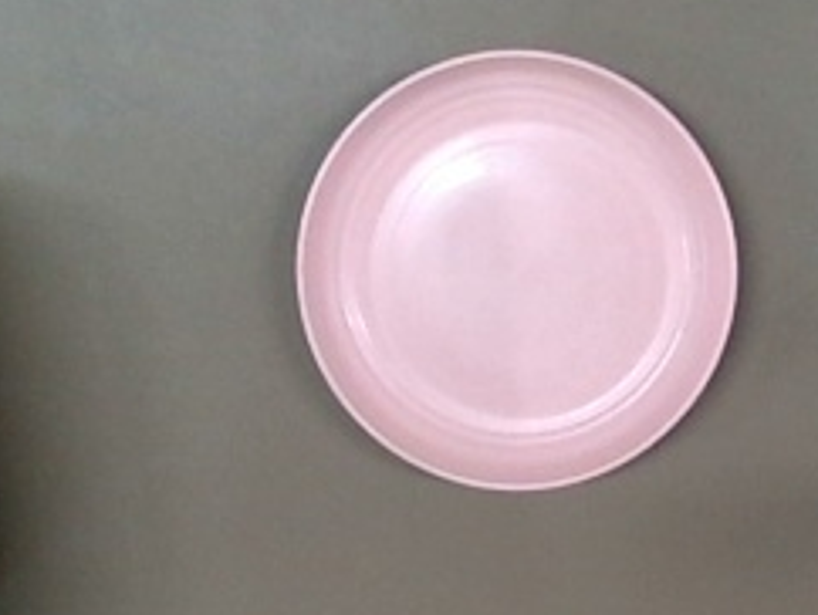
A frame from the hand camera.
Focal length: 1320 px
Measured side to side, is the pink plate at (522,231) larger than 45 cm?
nope
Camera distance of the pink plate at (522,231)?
Roughly 60.8 cm.
